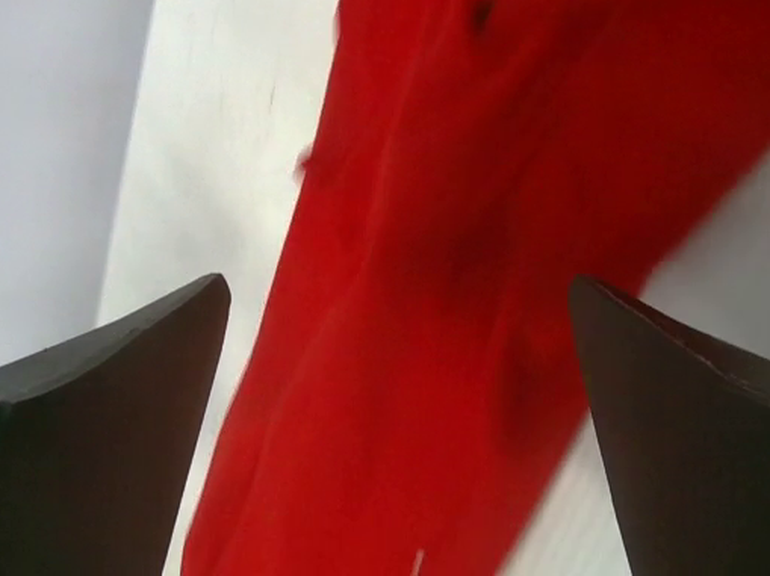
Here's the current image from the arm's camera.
**How far forward, along the gripper's axis, is the cloth seen at (519,153) from the tips of the jaws? Reply in plain English.**
It's 5 centimeters.

**Is the cloth seen at (519,153) rightward of where the gripper currently is? Write 1 for yes and 0 for no.**
1

